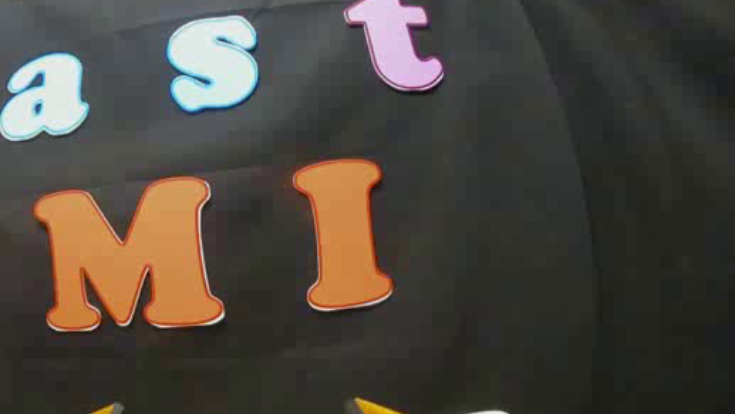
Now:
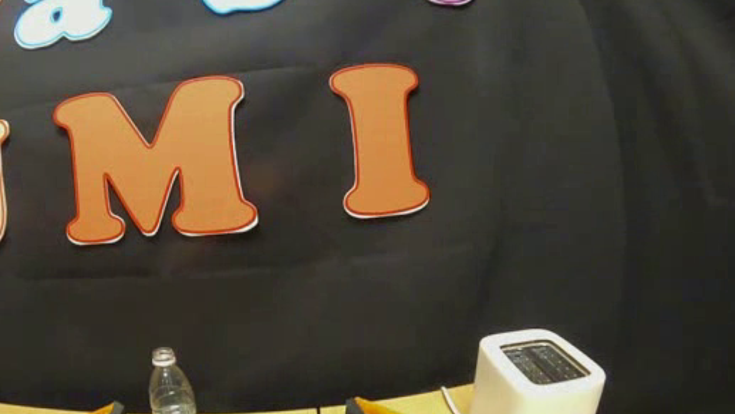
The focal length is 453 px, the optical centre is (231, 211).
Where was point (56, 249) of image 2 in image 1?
[38, 332]
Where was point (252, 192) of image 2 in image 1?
[218, 289]
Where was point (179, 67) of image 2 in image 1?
[151, 165]
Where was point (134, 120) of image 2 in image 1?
[108, 218]
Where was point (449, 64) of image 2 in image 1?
[415, 152]
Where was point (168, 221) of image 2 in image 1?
[140, 313]
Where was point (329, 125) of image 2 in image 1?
[293, 222]
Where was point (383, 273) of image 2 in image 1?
[345, 361]
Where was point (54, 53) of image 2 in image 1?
[36, 145]
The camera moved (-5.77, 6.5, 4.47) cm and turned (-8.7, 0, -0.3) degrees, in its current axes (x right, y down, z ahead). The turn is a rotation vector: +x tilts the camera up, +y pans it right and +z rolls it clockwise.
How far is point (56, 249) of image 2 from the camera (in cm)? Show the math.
Same point in image 1: (38, 332)
Lens distortion: too large to triangulate
Depth ≈ 79.3 cm
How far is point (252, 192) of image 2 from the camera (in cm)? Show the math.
Same point in image 1: (218, 289)
Lens distortion: too large to triangulate
Depth ≈ 74.7 cm
